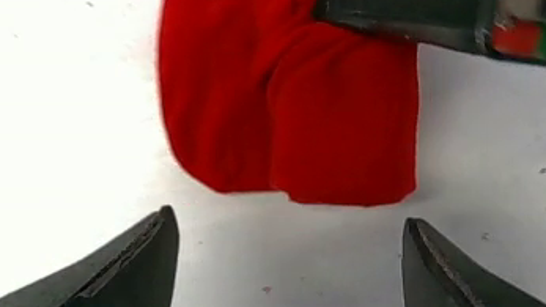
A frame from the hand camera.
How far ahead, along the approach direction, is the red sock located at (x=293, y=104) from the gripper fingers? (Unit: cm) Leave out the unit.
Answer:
3.6
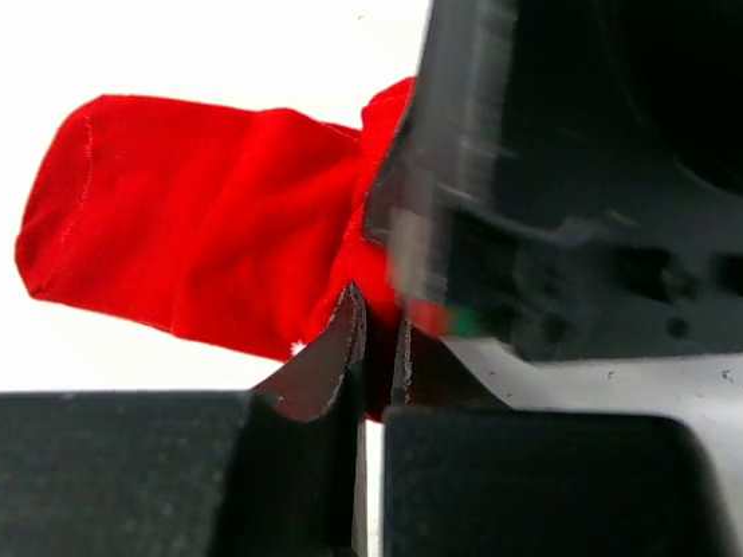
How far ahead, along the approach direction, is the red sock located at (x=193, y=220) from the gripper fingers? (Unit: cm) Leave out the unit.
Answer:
3.4
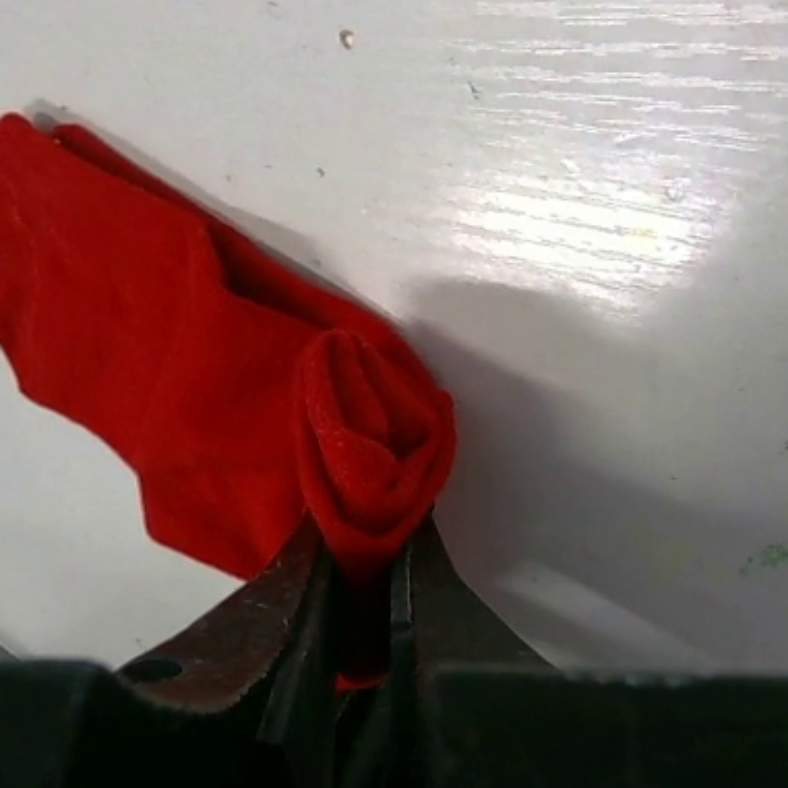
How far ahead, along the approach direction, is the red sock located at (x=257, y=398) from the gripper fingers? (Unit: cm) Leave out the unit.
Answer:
2.6
